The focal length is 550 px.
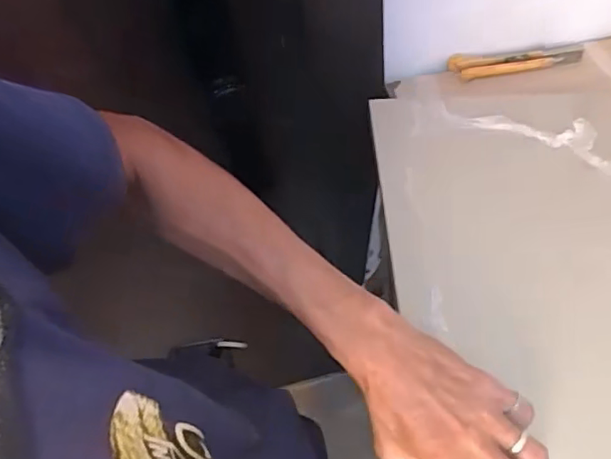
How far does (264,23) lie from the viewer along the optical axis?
73.2 centimetres

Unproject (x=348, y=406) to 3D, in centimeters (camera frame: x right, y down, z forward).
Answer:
(12.4, 45.1, 148.5)

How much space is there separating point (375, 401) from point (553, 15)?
24.93 inches

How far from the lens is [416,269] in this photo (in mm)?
525

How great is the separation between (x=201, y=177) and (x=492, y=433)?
0.894 ft

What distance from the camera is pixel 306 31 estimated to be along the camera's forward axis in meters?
0.725

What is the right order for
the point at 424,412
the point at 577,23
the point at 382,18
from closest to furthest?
the point at 424,412 < the point at 382,18 < the point at 577,23

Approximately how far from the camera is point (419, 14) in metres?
0.686

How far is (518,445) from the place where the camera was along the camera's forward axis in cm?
35.9

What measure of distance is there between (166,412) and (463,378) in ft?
0.630

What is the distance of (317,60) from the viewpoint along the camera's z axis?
778 mm

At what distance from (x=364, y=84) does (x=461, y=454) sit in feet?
1.903

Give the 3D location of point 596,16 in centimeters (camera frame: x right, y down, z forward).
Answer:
(44.2, -32.2, 75.1)

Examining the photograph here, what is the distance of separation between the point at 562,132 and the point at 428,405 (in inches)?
15.17

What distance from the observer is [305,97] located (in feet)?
2.823

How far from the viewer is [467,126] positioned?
24.15 inches

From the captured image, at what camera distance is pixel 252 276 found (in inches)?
16.45

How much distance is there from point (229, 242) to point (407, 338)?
0.478ft

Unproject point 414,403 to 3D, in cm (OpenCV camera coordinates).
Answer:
(7.5, 11.4, 37.5)

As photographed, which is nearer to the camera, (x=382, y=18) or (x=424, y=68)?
(x=382, y=18)

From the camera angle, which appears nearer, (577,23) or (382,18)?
(382,18)

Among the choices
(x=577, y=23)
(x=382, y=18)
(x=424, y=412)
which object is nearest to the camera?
(x=424, y=412)
